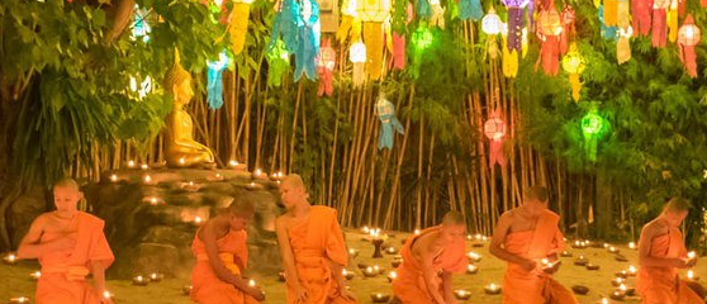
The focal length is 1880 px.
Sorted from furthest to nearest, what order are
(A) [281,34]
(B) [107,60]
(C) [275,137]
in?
(C) [275,137] > (B) [107,60] > (A) [281,34]

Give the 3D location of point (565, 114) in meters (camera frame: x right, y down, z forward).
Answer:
(2.12, -0.38, 18.94)

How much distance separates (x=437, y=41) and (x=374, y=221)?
6.48 ft

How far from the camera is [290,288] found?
460 inches

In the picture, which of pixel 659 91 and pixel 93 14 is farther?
pixel 659 91

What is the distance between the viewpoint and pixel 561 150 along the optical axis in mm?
19018

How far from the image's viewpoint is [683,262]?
12660mm

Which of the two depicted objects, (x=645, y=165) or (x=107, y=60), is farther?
(x=645, y=165)

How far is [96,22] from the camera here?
1198cm

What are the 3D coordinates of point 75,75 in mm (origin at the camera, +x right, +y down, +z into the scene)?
(-1837, -506, 12378)

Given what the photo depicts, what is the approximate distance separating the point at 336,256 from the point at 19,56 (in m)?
2.35

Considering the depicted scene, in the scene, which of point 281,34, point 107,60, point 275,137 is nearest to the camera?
point 281,34

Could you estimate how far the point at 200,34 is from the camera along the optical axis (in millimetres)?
12231

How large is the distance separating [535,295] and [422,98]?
20.2 feet

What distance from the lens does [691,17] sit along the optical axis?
1498cm

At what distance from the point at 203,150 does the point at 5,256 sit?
7.11ft

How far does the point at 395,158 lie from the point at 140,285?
5417 millimetres

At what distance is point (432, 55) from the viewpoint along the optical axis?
57.6 ft

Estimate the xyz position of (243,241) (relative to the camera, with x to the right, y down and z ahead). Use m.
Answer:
(-0.68, 0.56, 11.73)

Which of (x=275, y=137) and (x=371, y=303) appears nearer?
(x=371, y=303)

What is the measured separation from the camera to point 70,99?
45.8ft

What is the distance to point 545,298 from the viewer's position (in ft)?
41.1

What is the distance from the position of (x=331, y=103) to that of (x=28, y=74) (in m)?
4.78
